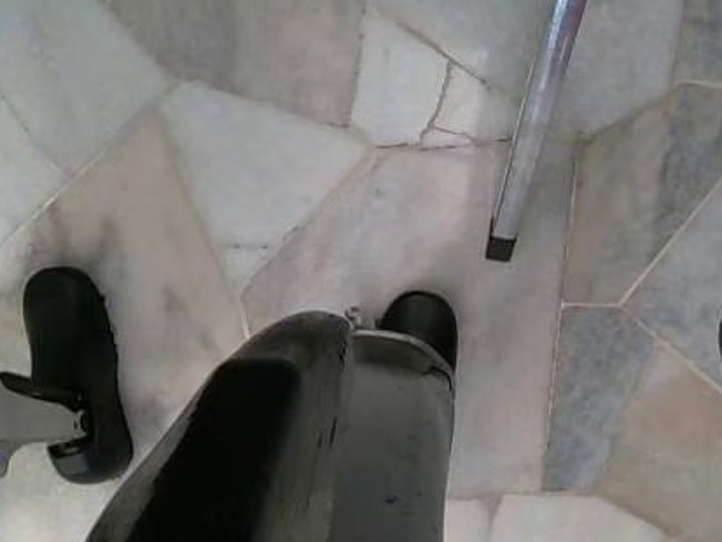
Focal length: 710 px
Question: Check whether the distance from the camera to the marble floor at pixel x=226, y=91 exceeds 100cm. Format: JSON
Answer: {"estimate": false}

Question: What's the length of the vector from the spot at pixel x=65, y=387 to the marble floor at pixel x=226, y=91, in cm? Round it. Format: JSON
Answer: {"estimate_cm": 28}

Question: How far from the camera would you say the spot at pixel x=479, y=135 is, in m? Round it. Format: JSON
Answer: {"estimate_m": 0.59}

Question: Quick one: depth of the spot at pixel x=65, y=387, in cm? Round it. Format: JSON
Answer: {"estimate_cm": 60}

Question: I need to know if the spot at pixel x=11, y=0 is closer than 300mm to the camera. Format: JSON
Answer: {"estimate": false}

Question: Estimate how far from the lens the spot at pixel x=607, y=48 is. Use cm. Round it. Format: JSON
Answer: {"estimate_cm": 57}

